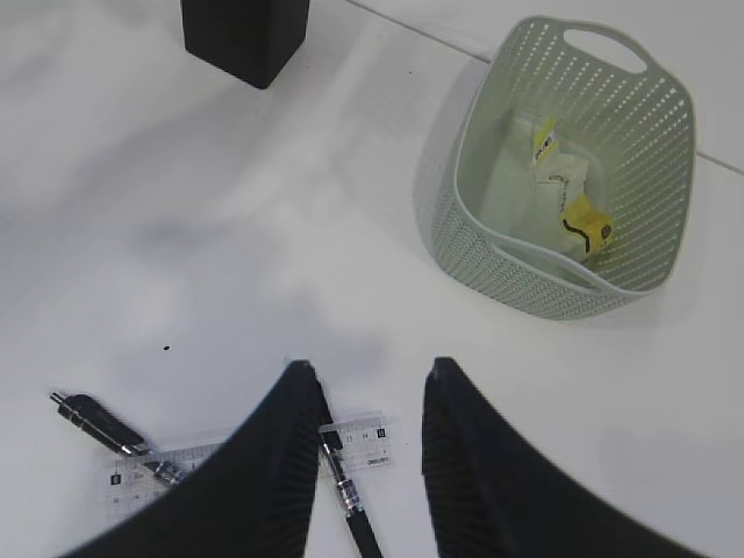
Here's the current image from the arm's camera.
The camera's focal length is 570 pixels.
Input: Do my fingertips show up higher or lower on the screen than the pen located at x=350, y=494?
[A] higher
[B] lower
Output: A
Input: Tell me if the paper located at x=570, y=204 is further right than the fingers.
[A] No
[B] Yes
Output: B
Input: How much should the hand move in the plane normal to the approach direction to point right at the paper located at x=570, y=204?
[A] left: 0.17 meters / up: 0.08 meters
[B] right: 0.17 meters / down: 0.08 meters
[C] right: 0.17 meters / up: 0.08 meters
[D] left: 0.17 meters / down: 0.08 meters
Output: B
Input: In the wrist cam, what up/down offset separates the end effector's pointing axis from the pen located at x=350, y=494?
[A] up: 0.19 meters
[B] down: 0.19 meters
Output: B
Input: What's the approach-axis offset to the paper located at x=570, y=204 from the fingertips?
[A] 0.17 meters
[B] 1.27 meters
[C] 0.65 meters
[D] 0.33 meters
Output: D
